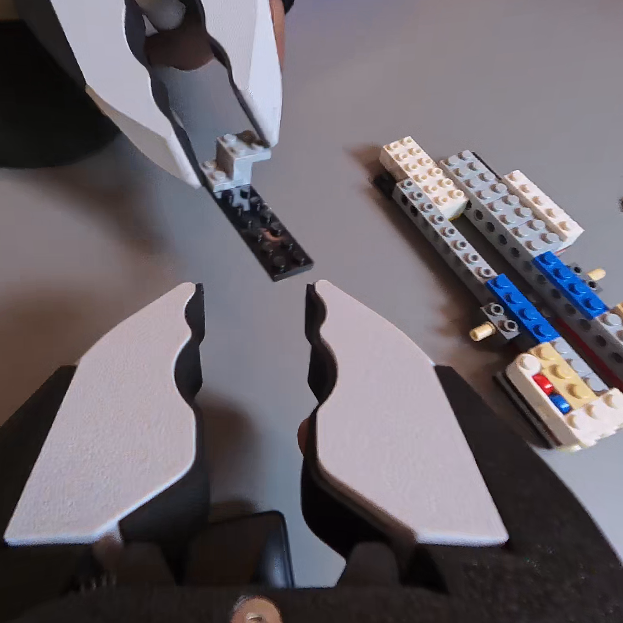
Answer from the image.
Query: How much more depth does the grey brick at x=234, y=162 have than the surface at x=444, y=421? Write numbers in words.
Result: eighty-one millimetres
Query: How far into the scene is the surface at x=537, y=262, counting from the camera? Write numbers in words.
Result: one hundred ninety-eight millimetres
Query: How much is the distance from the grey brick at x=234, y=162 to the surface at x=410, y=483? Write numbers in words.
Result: one hundred thirty-two millimetres
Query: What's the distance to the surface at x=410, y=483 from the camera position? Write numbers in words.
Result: seventy-two millimetres
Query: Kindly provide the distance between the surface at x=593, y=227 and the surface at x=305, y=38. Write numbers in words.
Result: two hundred eight millimetres
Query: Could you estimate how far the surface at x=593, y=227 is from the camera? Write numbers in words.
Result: two hundred twenty-eight millimetres
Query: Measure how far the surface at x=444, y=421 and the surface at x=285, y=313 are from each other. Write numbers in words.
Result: one hundred twenty-three millimetres
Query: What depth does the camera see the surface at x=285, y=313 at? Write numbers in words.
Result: two hundred millimetres
